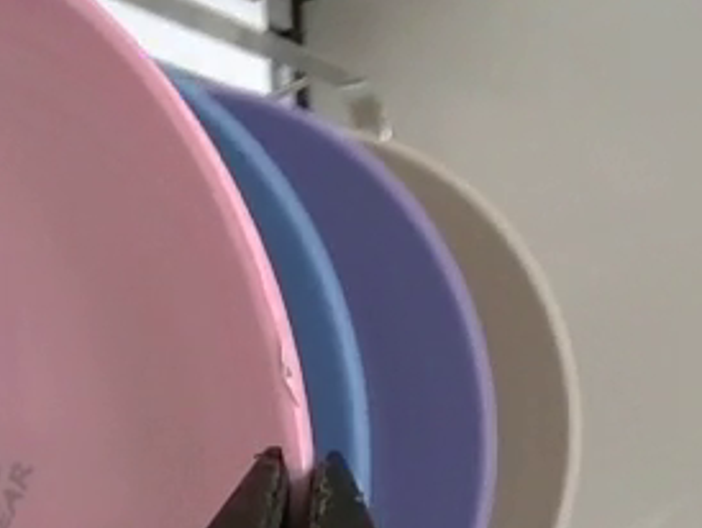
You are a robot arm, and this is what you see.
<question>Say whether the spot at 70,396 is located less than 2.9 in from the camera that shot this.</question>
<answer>no</answer>
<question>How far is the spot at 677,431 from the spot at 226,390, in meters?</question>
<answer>0.405 m</answer>
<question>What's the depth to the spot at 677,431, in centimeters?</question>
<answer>50.9 cm</answer>
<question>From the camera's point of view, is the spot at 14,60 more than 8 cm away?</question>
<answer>yes</answer>
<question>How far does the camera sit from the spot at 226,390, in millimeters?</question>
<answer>155 mm</answer>
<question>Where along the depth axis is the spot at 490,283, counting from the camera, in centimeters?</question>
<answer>31.7 cm</answer>
